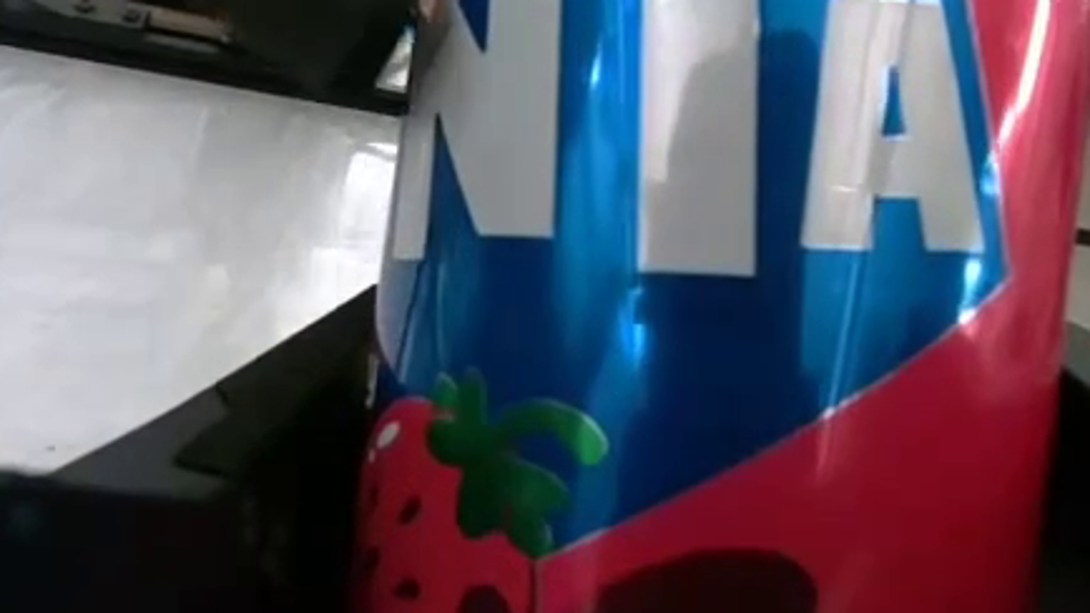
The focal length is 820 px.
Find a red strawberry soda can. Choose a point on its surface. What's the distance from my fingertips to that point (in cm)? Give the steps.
Where the fingertips would meet: pixel (653, 334), depth ≈ 10.9 cm
Red strawberry soda can: pixel (737, 192), depth ≈ 5.9 cm
Forward = object depth − fingertip depth = 5.9 − 10.9 = -5.0 cm
Right of the fingertips ≈ 0.1 cm
Down from the fingertips ≈ -1.9 cm
Total distance = √(forward² + right² + down²) = √((-5.0)² + 0.1² + (-1.9)²) = 5.3 cm
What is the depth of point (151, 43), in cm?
40.3
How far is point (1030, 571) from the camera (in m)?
0.07
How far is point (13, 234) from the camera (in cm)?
32.7
